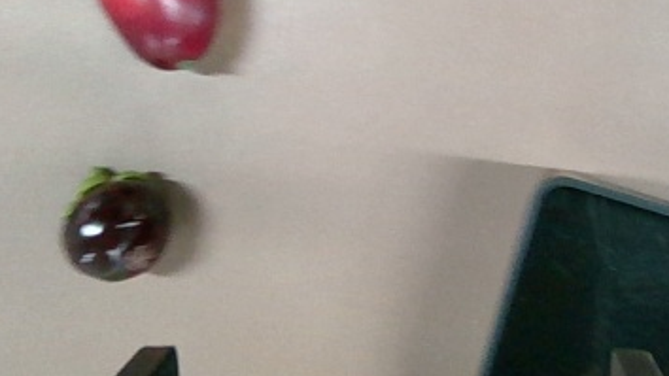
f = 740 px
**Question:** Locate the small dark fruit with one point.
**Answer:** (x=118, y=227)

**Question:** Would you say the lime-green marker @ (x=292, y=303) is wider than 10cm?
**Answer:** I'd need a view that shows the lime-green marker, and this one doesn't.

